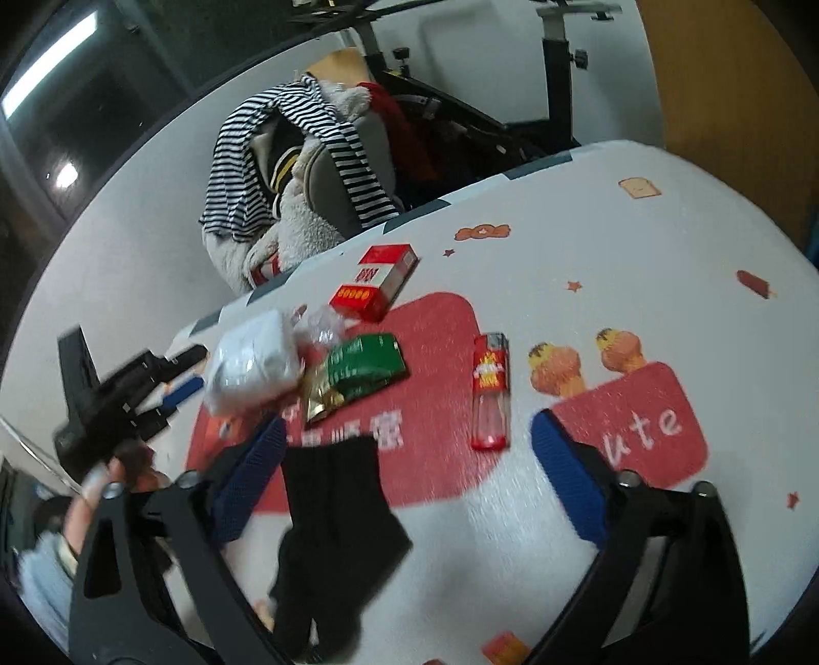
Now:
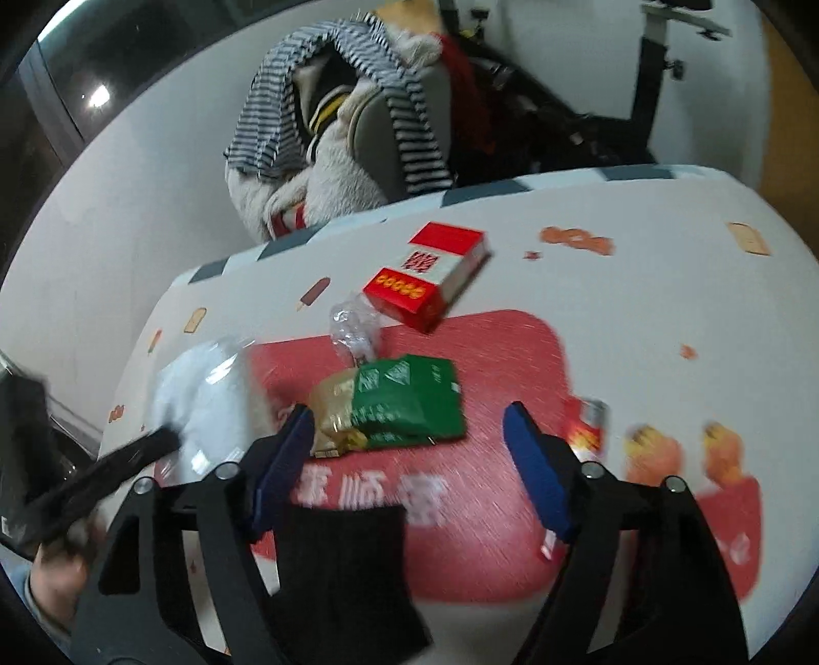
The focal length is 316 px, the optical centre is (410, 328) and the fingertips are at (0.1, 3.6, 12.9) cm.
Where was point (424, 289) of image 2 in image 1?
[369, 291]
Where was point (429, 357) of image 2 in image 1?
[377, 333]
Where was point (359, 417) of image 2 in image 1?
[334, 380]
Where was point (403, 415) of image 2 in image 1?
[362, 370]
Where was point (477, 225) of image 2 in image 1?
[406, 240]
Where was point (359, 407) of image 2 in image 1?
[333, 374]
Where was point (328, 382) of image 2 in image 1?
[312, 369]
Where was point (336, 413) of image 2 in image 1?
[319, 384]
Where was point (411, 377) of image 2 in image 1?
[364, 346]
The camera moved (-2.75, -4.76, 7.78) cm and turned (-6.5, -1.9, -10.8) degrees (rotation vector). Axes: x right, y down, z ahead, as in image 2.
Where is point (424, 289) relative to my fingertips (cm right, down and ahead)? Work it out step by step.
Same point in image 1: (369, 291)
Lens distortion: small
Without the rotation = (369, 291) rotated by (6.5, 1.9, 10.8) degrees = (390, 248)
Parallax in y = 248 − 289 = -41 px
Pixels from centre = 248 − 328 = -80 px
Depth = (focal length × move down − pixels from centre × move ahead) / parallax = (316 × (-4.76) − (-80) × 7.78) / (-41) = (-1504.16 − (-622.4)) / (-41) = -881.76 / (-41) = 21.5 cm
Right of the camera = (x − centre x) × depth / focal length = (424 − 410) × 21.5 / 316 = 1.0 cm
Down from the camera = (y − centre y) × depth / focal length = (289 − 328) × 21.5 / 316 = -2.7 cm
From the fingertips = (right, down, depth) − fingertips = (1.0, -2.7, 21.5) − (0.1, 3.6, 12.9) = (0.9, -6.3, 8.6) cm
Would the fingertips close on that exact spot? no
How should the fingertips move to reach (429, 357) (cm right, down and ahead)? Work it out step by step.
Same point in image 1: (377, 333)
Lens distortion: small
Without the rotation = (377, 333) rotated by (6.5, 1.9, 10.8) degrees = (390, 292)
Parallax in y = 292 − 357 = -65 px
Pixels from centre = 292 − 328 = -36 px
Depth = (focal length × move down − pixels from centre × move ahead) / parallax = (316 × (-4.76) − (-36) × 7.78) / (-65) = (-1504.16 − (-280.08)) / (-65) = -1224.08 / (-65) = 18.8 cm
Right of the camera = (x − centre x) × depth / focal length = (429 − 410) × 18.8 / 316 = 1.1 cm
Down from the camera = (y − centre y) × depth / focal length = (357 − 328) × 18.8 / 316 = 1.7 cm
From the fingertips = (right, down, depth) − fingertips = (1.1, 1.7, 18.8) − (0.1, 3.6, 12.9) = (1.0, -1.9, 5.9) cm
Would the fingertips close on that exact spot? no
